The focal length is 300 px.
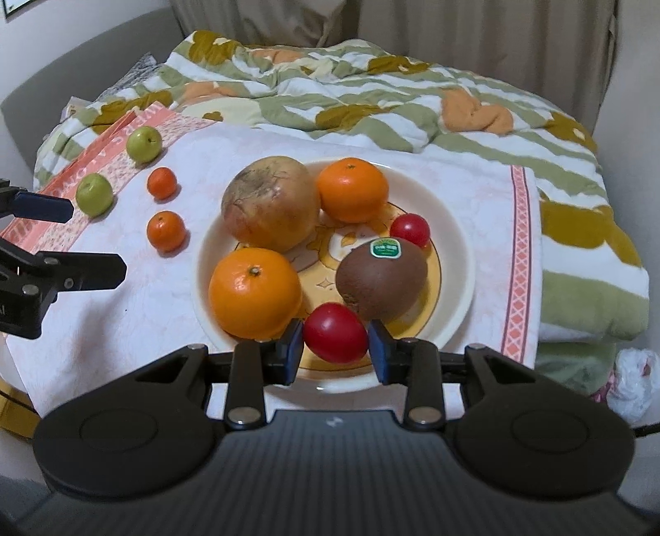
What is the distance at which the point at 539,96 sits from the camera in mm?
1010

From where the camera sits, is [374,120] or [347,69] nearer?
[374,120]

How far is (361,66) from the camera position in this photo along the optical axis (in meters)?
0.969

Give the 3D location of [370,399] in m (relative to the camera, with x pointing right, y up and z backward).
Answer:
(0.023, -0.092, -0.177)

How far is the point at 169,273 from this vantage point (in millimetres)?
248

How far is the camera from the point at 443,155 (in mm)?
658

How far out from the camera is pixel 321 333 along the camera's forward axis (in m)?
0.137

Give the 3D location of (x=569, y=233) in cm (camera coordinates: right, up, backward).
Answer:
(36.1, 3.0, -37.0)

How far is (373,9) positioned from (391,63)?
1.146 feet

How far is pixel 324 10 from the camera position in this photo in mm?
995

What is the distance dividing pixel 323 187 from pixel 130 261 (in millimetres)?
205

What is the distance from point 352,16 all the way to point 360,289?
139.8 cm

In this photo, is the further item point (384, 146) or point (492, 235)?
point (384, 146)

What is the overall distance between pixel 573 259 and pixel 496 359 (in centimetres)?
39.8

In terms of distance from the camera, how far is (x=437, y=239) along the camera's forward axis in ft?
0.768

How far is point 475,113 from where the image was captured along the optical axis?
2.335 feet

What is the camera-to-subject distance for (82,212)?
0.295 metres

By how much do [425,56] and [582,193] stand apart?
0.987 metres

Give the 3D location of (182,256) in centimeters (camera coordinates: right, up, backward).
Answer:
(-13.7, -0.3, -25.9)

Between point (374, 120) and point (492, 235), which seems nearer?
point (492, 235)

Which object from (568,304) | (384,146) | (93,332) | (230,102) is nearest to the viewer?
(93,332)

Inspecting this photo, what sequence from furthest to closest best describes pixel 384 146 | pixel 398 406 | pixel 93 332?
pixel 384 146, pixel 93 332, pixel 398 406

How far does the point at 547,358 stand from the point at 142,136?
2.300 feet
